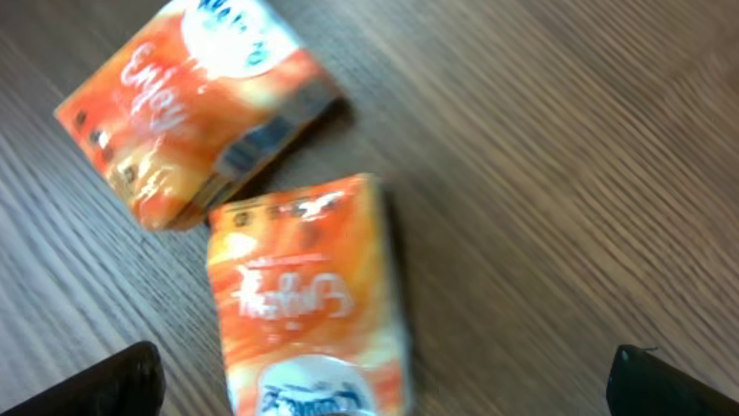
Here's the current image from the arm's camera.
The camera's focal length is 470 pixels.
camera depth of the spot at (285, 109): 5.5 inches.
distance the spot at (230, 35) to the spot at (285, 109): 1.0 inches.
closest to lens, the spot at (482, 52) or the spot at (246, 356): The spot at (246, 356).
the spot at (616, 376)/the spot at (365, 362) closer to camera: The spot at (616, 376).
